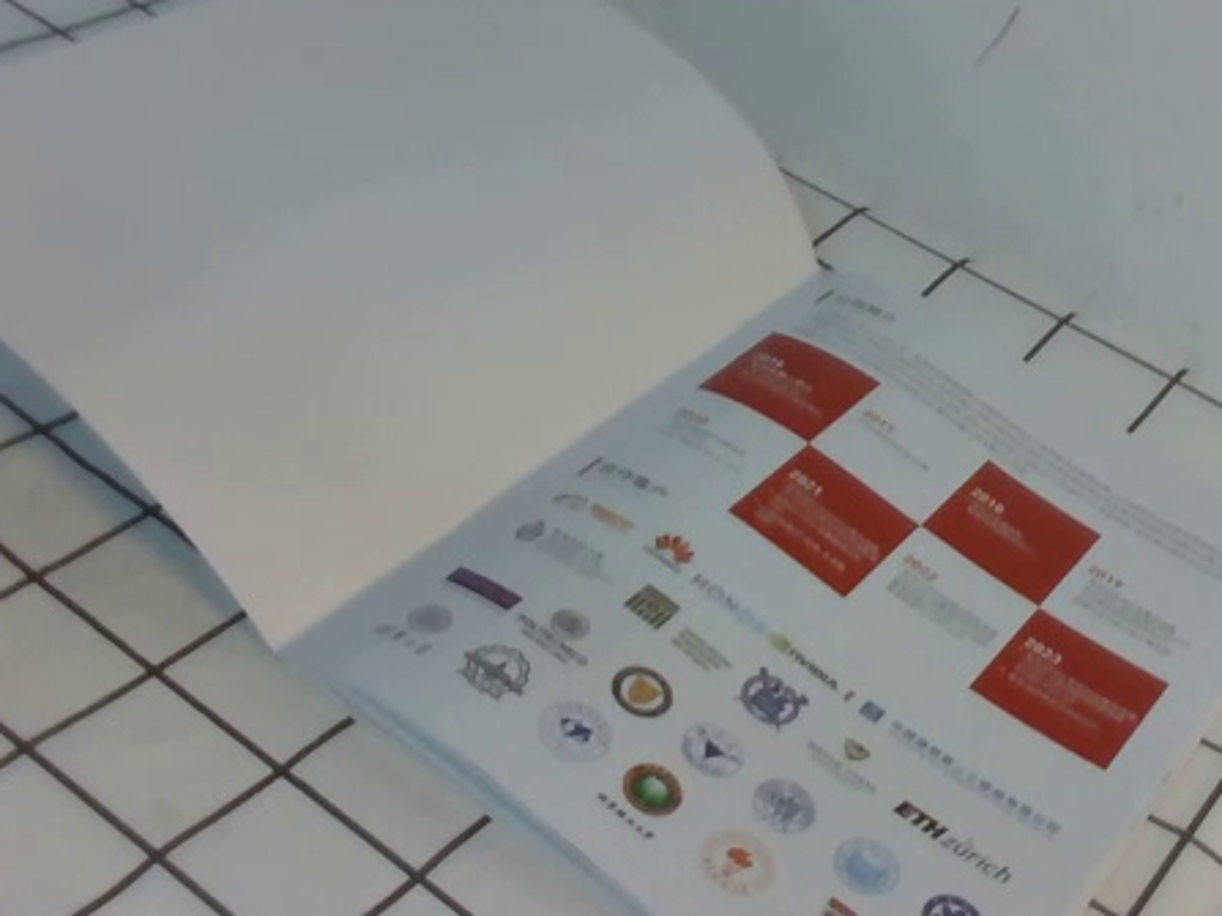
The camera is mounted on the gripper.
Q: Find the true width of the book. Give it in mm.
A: Approx. 407 mm.
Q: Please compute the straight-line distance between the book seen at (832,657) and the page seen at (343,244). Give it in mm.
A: Approx. 202 mm.
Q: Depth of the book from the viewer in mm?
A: Approx. 486 mm.
